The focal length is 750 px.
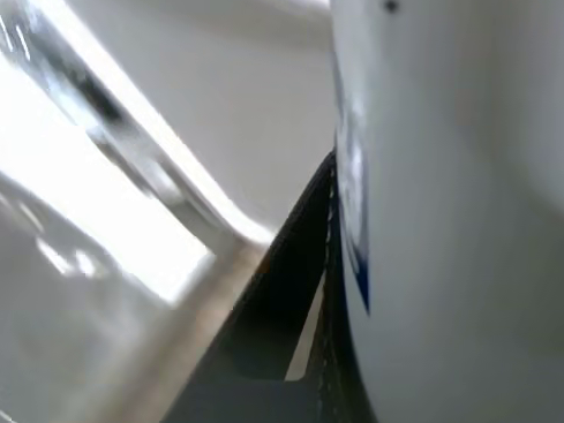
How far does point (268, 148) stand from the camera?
12.83 inches

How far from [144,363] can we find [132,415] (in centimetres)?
2.5

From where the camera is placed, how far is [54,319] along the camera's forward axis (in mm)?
361

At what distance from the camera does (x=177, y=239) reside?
39.5 cm

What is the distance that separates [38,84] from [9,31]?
2.4 cm

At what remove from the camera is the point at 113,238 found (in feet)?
1.230

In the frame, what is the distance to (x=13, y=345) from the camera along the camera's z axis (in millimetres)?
352

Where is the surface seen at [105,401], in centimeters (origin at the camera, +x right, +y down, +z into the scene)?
(-8.0, 8.9, 37.6)

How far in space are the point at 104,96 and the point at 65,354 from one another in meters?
0.118

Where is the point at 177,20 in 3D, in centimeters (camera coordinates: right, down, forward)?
(-3.7, -7.1, 29.2)

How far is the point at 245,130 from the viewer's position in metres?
0.323

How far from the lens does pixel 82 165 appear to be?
0.363 meters

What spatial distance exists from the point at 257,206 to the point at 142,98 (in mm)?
69

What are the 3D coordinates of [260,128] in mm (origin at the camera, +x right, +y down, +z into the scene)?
(-8, -35, 319)

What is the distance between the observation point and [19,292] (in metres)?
0.352

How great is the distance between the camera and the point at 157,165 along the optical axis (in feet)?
1.184
